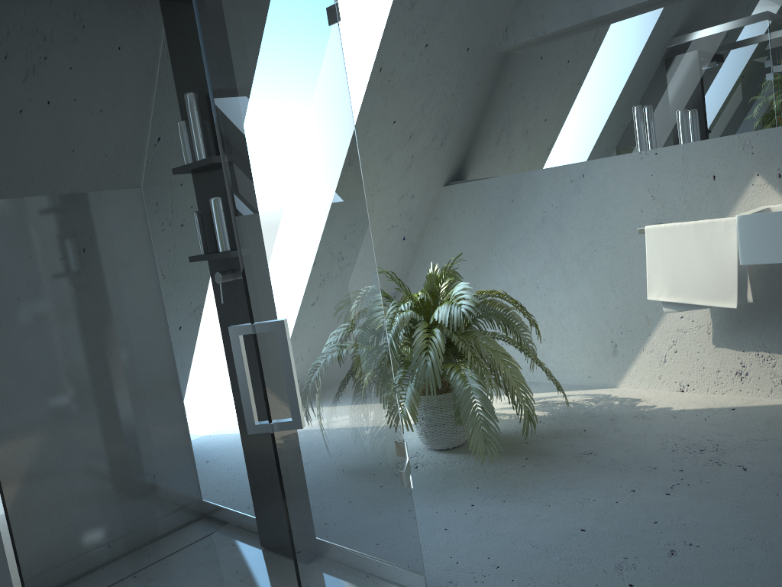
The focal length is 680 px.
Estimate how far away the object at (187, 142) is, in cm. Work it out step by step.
Opposite edges: (181, 120), (190, 163)
Physical span: about 14.4 cm
Span in pixels = sqrt((190 - 181)^2 + (163 - 120)^2) = 44 px
Distance from the camera = focal length * physical span / span in pixels = 680 * 14.4 / 44 = 222.5 cm
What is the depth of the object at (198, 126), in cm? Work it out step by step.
Opposite edges: (188, 92), (202, 159)
Physical span: about 22.0 cm
Span in pixels = sqrt((202 - 188)^2 + (159 - 92)^2) = 68 px
Distance from the camera = focal length * physical span / span in pixels = 680 * 22.0 / 68 = 220.0 cm
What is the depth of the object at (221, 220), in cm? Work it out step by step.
Opposite edges: (214, 197), (225, 251)
Physical span: about 17.9 cm
Span in pixels = sqrt((225 - 214)^2 + (251 - 197)^2) = 55 px
Distance from the camera = focal length * physical span / span in pixels = 680 * 17.9 / 55 = 221.3 cm
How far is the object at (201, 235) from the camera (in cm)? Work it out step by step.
Opposite edges: (197, 210), (204, 254)
Physical span: about 14.8 cm
Span in pixels = sqrt((204 - 197)^2 + (254 - 210)^2) = 45 px
Distance from the camera = focal length * physical span / span in pixels = 680 * 14.8 / 45 = 223.6 cm
